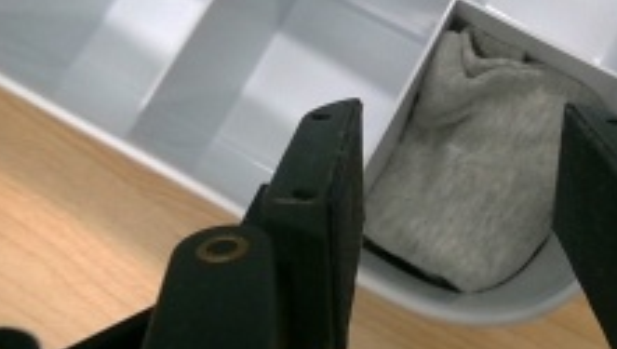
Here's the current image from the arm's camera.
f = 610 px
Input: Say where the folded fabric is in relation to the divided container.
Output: The folded fabric is inside a compartment of the divided container.
Input: Estimate how far from the lens the spot at [573, 127] is. I need it in cm. Answer in JSON.
Output: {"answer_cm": 9.0}
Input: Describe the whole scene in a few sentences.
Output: A white container with several compartments rests on a light wood-grain surface. One compartment holds a folded grey piece of fabric, while the other compartments in view look empty. The dark, open jaws of a gripper are in the foreground.
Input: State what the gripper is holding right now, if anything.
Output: Nothing; its jaws are open.
